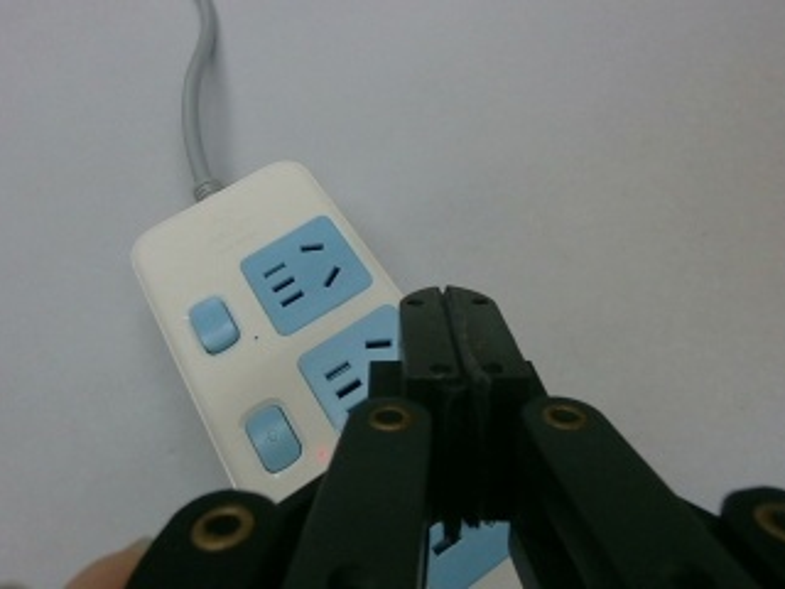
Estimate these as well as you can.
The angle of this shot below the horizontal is 62 deg.
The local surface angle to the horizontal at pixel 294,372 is 4 deg.
